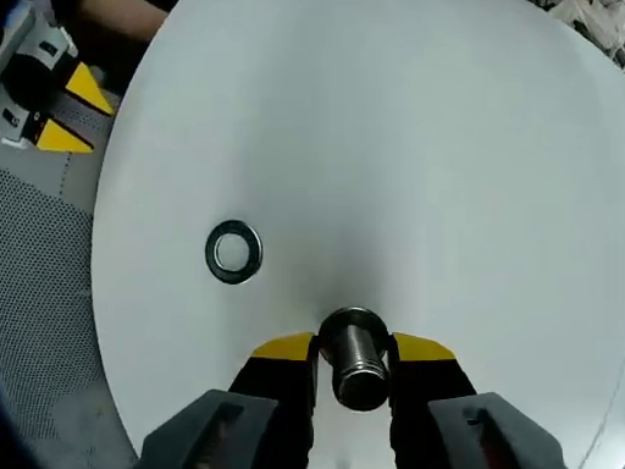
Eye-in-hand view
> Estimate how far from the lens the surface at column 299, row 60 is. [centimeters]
16
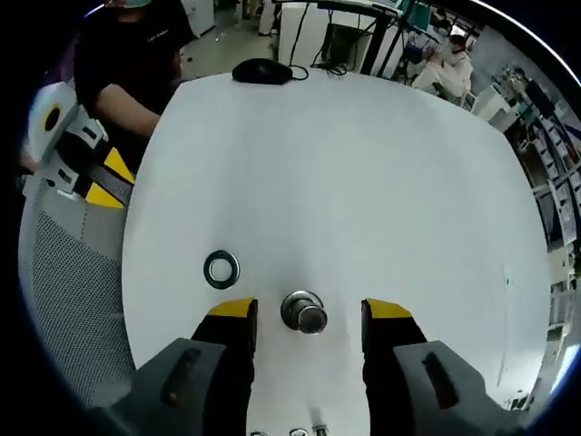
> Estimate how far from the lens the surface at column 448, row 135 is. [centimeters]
29
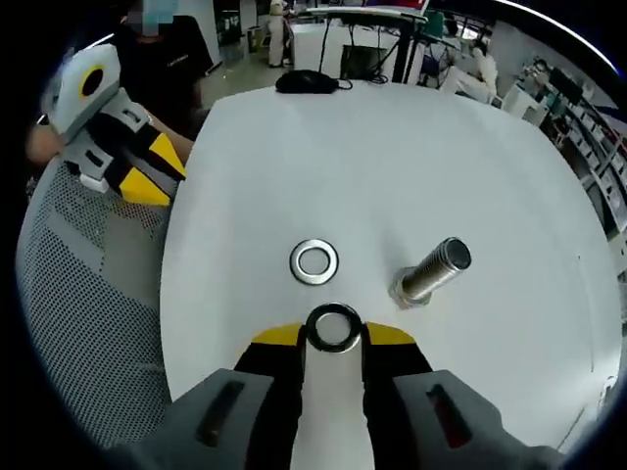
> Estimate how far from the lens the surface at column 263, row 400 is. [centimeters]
4
